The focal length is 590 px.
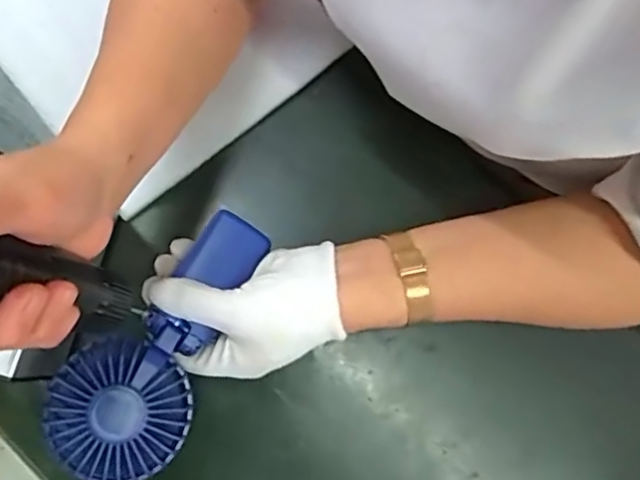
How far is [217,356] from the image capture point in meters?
0.38

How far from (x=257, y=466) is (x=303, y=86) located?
0.28 m

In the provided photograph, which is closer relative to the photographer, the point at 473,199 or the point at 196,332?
the point at 196,332

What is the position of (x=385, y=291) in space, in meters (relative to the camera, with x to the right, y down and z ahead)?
(0.038, 0.030, 0.353)

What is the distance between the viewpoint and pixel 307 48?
0.45 metres

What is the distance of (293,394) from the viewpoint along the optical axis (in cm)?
41.1

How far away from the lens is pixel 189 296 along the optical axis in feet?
1.16

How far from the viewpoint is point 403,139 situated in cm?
45.1

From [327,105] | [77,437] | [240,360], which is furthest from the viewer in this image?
[327,105]

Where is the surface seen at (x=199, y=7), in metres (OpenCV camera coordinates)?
(-0.076, -0.145, 0.366)

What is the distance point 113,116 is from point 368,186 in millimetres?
203

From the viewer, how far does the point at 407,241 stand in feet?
1.22

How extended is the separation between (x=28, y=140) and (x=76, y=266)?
21.6 cm

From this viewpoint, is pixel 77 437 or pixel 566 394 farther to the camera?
pixel 566 394

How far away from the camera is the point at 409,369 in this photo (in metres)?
0.41

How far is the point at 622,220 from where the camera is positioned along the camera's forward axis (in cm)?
35.0

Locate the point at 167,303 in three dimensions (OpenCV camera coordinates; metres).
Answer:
(-0.092, 0.038, 0.354)

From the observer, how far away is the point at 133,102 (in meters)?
0.32

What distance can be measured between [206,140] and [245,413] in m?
0.20

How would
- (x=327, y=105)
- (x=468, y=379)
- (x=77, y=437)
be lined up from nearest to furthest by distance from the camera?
(x=77, y=437), (x=468, y=379), (x=327, y=105)

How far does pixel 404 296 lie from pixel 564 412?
159mm

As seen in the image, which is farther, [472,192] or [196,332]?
[472,192]

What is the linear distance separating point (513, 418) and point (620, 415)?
7.5cm
